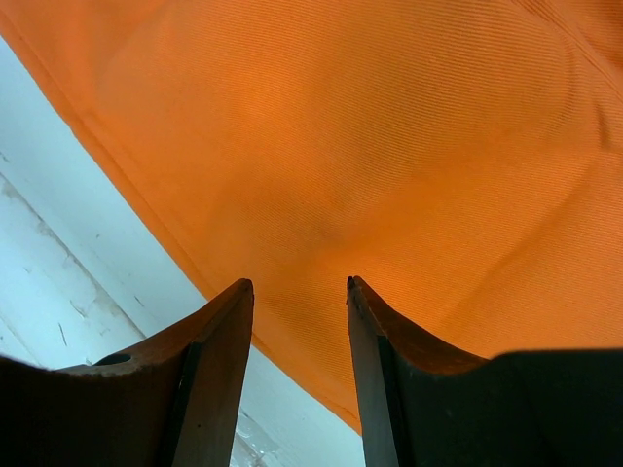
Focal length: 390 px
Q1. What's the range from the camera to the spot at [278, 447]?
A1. ~26.8 cm.

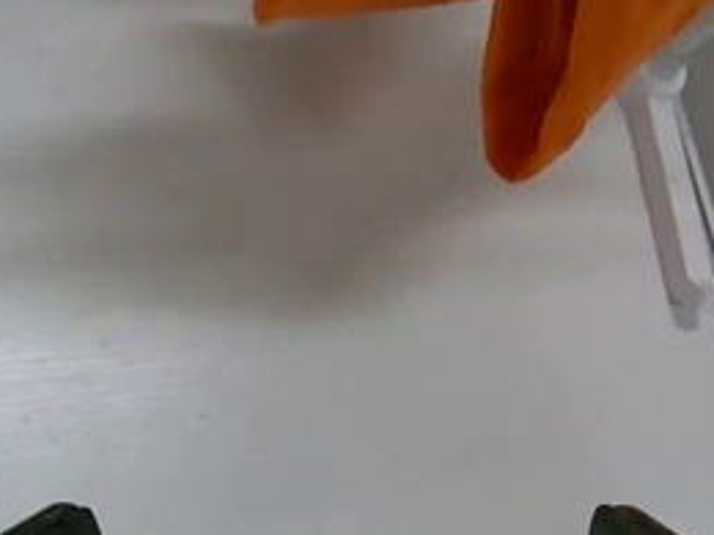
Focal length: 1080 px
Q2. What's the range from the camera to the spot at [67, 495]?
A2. ~45.5 cm.

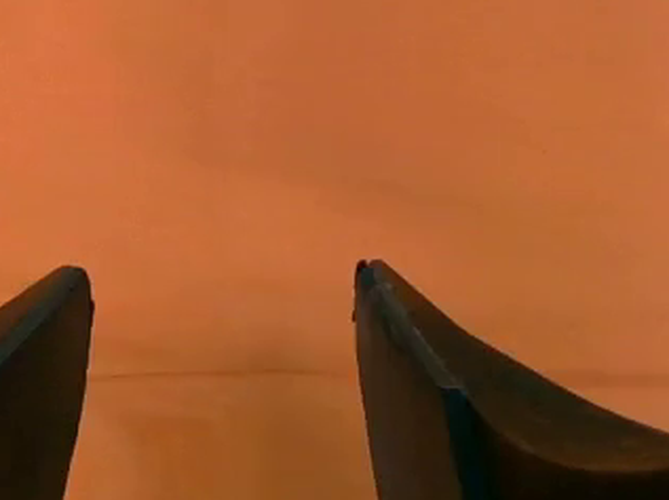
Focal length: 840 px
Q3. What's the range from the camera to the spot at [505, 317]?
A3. ~24.5 cm.

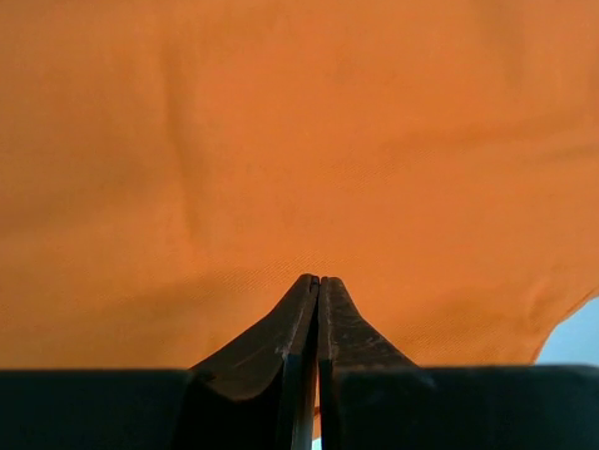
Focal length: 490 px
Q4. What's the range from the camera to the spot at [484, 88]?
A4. ~24.6 cm.

